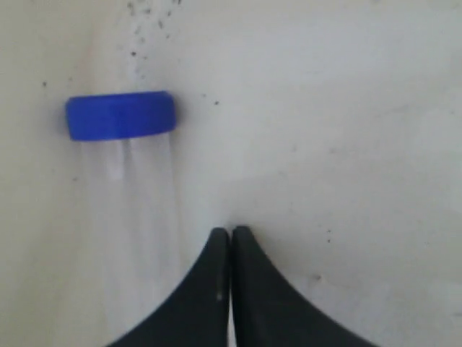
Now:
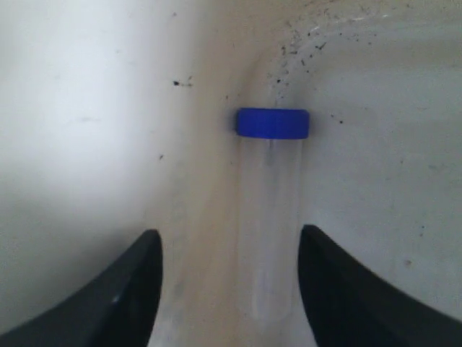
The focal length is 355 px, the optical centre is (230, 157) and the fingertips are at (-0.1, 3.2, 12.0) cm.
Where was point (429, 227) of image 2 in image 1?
[338, 230]
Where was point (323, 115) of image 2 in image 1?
[192, 95]
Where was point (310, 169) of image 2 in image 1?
[187, 170]
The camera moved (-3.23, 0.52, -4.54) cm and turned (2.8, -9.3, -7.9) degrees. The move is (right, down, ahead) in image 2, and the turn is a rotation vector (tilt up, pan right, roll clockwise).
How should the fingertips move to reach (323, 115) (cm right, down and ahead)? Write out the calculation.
In image 1: (192, 95)
Lens distortion: small
Without the rotation = (192, 95) rotated by (-2.8, 9.3, 7.9) degrees = (257, 112)
Shift in x = 257 - 323 = -66 px
Pixels from centre = 257 - 230 = 27 px
Depth = (focal length · move right - pixels from centre · move ahead) / shift = (355 · (-3.23) - 27 · (-4.54)) / (-66) = (-1146.65 - (-122.58)) / (-66) = -1024.07 / (-66) = 15.5 cm
Right of the camera = (x - centre x) · depth / focal length = (323 - 230) · 15.5 / 355 = 4.1 cm
Down from the camera = (y - centre y) · depth / focal length = (115 - 157) · 15.5 / 355 = -1.8 cm
Offset = (right, down, depth) - fingertips = (4.1, -1.8, 15.5) - (-0.1, 3.2, 12.0) = (4.2, -5.0, 3.5) cm
Is that point where the fingertips would close? no
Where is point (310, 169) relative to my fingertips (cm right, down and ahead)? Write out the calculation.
In image 1: (187, 170)
Lens distortion: small
Without the rotation = (187, 170) rotated by (-2.8, 9.3, 7.9) degrees = (242, 185)
Shift in x = 242 - 310 = -68 px
Pixels from centre = 242 - 230 = 12 px
Depth = (focal length · move right - pixels from centre · move ahead) / shift = (355 · (-3.23) - 12 · (-4.54)) / (-68) = (-1146.65 - (-54.48)) / (-68) = -1092.17 / (-68) = 16.1 cm
Right of the camera = (x - centre x) · depth / focal length = (310 - 230) · 16.1 / 355 = 3.6 cm
Down from the camera = (y - centre y) · depth / focal length = (169 - 157) · 16.1 / 355 = 0.5 cm
Offset = (right, down, depth) - fingertips = (3.6, 0.5, 16.1) - (-0.1, 3.2, 12.0) = (3.7, -2.7, 4.1) cm
Is that point where the fingertips would close? no
